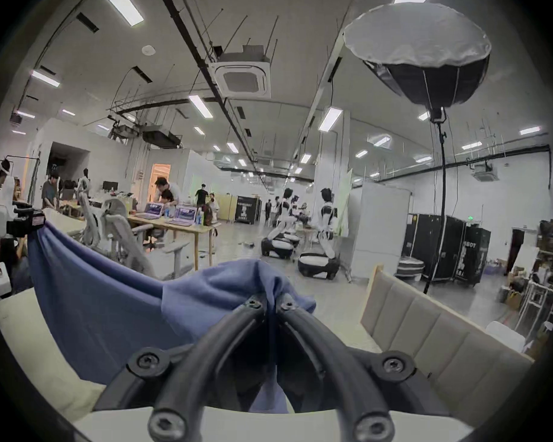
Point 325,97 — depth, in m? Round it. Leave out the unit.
4.5

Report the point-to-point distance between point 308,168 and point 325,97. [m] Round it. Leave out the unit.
3.3

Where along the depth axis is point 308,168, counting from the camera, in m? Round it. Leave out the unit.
7.4

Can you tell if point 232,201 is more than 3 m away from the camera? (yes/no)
yes

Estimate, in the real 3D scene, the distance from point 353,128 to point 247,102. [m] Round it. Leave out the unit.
4.2

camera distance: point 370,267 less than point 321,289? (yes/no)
no

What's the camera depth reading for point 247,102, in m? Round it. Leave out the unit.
5.5

